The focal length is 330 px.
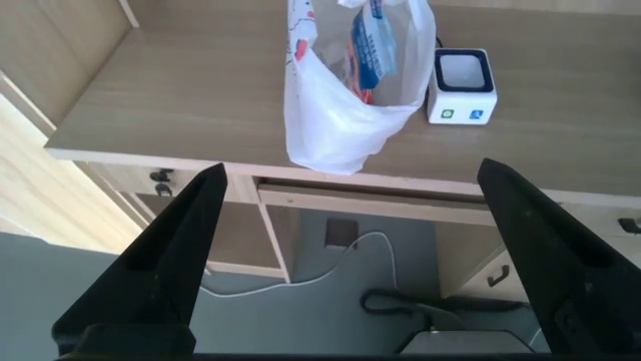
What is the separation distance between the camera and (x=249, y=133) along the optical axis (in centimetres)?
52.0

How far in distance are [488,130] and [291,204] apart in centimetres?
35.4

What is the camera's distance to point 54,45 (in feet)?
1.760

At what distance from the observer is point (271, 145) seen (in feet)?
1.663

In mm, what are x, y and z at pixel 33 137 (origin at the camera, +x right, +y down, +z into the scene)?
(-490, -85, 561)

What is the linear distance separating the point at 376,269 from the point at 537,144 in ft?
2.341

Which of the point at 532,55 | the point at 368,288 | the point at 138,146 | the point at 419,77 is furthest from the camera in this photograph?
the point at 368,288

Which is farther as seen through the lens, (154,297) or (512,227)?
(512,227)

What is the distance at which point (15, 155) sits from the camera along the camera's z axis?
2.060 feet

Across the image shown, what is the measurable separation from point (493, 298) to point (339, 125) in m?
0.913

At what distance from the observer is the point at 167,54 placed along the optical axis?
0.635m

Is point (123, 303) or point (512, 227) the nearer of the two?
point (123, 303)

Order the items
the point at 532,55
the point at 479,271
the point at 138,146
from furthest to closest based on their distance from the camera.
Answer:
the point at 479,271, the point at 532,55, the point at 138,146

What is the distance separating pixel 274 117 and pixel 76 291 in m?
1.084

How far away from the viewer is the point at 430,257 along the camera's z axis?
3.736 feet

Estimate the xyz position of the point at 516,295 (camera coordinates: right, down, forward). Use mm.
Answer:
(586, 321, 975)

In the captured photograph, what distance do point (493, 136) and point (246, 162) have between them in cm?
38.7

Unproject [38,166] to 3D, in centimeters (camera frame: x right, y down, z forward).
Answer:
(-56.1, -4.1, 65.3)

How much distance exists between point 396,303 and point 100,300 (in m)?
1.088

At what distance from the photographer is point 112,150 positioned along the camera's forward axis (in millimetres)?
502

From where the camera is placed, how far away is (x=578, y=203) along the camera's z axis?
48.3 cm

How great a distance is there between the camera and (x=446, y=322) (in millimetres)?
1041
